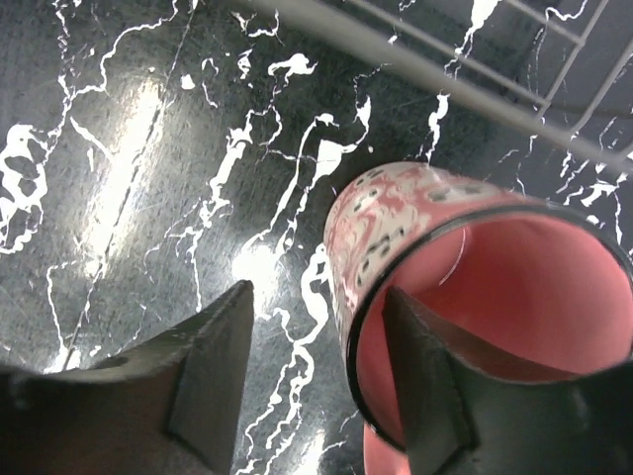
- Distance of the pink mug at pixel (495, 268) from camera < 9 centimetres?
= no
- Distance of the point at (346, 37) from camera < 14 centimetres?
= no
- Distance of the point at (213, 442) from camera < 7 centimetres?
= no
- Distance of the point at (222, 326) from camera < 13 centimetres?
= yes
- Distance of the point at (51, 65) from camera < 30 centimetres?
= yes
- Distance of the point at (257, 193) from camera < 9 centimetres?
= no
